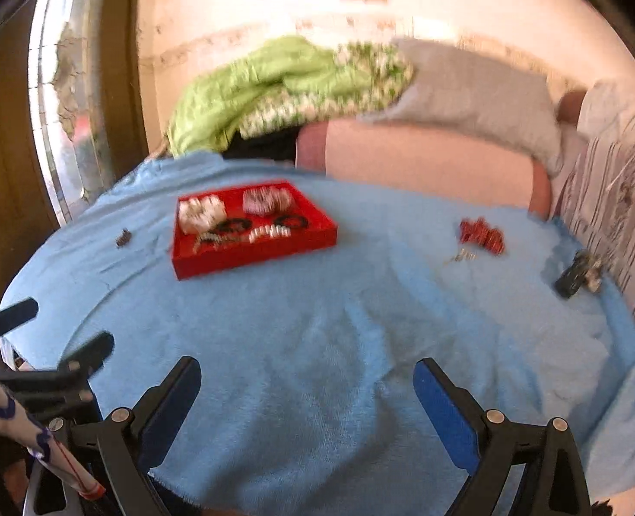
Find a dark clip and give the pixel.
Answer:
(578, 275)

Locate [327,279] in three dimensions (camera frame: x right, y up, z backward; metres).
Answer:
(0.012, -0.027, -0.330)

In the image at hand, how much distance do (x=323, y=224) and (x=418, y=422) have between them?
12.58 inches

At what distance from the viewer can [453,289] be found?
0.320 m

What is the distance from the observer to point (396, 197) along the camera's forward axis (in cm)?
59.0

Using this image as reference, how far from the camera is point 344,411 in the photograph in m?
0.183

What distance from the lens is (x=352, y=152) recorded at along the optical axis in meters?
0.688

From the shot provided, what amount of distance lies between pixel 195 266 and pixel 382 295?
0.787 feet

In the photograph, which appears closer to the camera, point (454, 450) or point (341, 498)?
point (454, 450)

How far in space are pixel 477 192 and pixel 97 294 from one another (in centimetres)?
87.0

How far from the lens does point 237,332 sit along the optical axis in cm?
25.2

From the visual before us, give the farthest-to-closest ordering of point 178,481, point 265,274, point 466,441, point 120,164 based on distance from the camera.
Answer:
point 120,164
point 265,274
point 178,481
point 466,441

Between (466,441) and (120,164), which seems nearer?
(466,441)

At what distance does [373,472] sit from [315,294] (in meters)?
0.203

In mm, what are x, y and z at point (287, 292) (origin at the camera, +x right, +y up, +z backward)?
(-36, -40, -308)

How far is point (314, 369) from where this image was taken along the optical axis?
21.8 cm

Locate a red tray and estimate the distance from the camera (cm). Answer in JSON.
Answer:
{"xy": [252, 255], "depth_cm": 34.9}

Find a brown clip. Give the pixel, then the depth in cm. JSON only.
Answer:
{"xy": [124, 238], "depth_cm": 39.6}

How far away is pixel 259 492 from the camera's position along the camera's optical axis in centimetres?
12.8

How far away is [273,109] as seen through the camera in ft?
2.324
